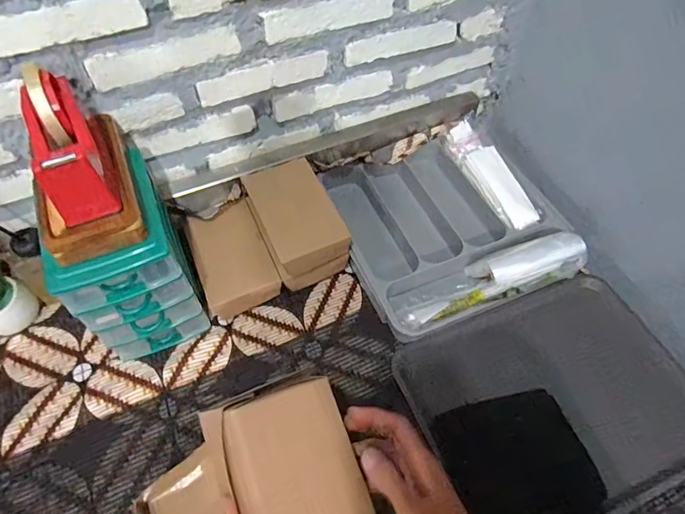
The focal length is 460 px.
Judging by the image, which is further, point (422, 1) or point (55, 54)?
point (422, 1)

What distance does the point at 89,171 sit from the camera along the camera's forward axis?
1.558ft

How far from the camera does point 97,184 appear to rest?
0.48 meters

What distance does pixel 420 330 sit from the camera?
0.61 metres

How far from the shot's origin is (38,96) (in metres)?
0.47

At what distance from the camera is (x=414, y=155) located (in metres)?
0.84

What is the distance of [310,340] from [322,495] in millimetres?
326

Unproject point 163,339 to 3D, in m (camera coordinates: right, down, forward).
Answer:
(-0.257, 0.119, 0.661)

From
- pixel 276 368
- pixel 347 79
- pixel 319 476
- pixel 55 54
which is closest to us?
pixel 319 476

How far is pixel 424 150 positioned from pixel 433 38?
18.9cm

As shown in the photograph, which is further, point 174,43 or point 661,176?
point 661,176

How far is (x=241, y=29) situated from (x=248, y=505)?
54.8 centimetres

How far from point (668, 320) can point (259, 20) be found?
2.491ft

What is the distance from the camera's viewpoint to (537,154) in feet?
2.82

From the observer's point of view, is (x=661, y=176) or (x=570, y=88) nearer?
(x=661, y=176)

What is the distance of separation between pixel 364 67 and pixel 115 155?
38.8 centimetres

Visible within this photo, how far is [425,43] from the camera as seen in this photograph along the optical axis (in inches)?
28.64

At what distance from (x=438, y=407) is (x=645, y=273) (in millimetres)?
430

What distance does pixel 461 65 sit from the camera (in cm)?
79.3

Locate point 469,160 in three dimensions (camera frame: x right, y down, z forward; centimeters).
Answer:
(21.5, -16.2, 77.8)

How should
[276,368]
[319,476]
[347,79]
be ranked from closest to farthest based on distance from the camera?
[319,476] < [276,368] < [347,79]

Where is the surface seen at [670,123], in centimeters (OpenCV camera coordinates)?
(46.8, -19.0, 65.8)

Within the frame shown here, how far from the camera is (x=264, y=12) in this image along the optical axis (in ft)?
1.95
